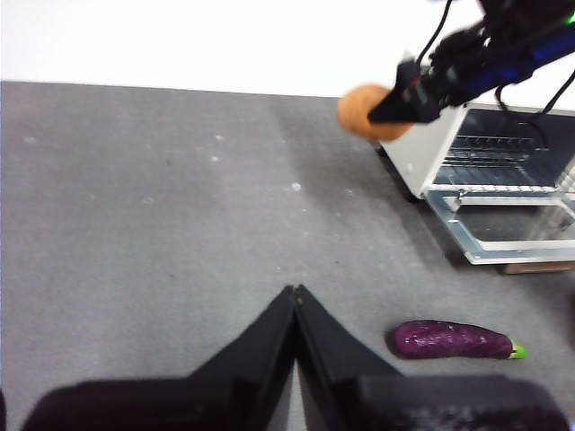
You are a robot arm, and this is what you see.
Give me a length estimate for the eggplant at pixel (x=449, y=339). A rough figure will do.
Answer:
145 millimeters
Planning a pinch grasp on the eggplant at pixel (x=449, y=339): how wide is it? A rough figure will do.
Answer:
38 millimeters
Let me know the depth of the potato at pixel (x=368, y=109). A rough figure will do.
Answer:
483 millimeters
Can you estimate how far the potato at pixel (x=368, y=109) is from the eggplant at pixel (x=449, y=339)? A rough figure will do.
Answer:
278 millimeters
